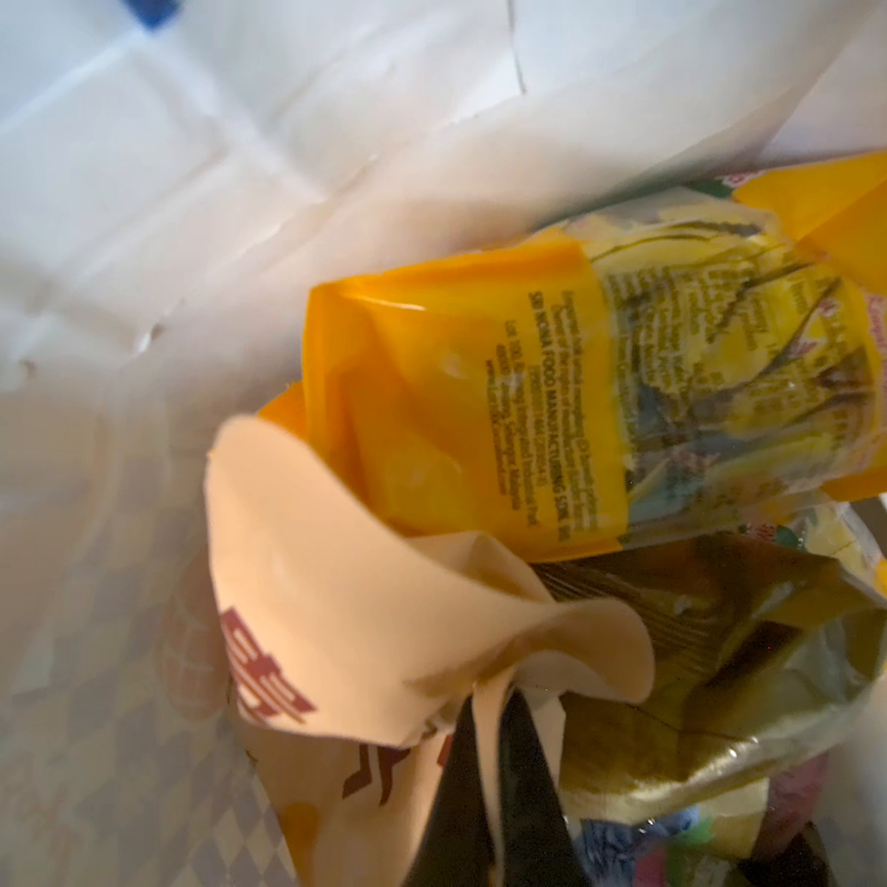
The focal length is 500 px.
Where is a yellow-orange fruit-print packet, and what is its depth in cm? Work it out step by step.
Position in the image: (741, 343)
Opposite edges: (661, 192), (733, 524)
Size in pixels = sqrt((733 - 661)**2 + (524 - 192)**2) = 340 px
Actual size ~ 6.9 cm
Depth = focal length * actual size / size in pixels = 500 * 6.9 / 340 = 10.1 cm
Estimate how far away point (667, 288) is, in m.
0.098
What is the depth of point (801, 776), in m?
0.166
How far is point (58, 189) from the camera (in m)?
0.064
